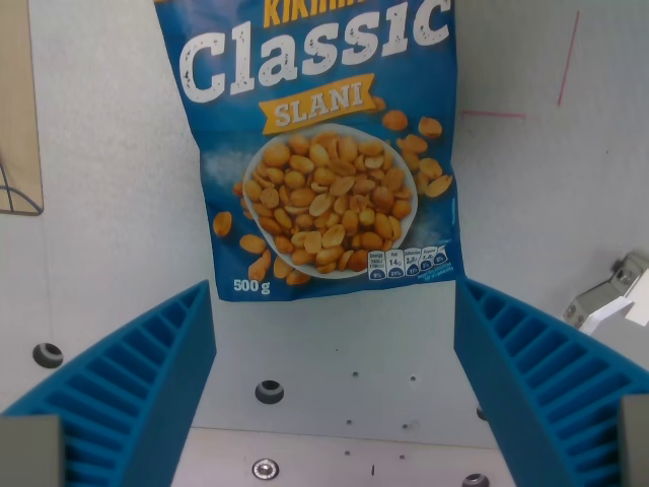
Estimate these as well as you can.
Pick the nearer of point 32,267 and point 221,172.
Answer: Point 221,172
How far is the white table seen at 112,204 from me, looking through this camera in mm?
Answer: ~341 mm
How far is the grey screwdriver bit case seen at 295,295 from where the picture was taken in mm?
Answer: No grey screwdriver bit case in this image
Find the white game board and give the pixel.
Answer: Not found
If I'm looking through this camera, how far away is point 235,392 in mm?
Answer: ~387 mm
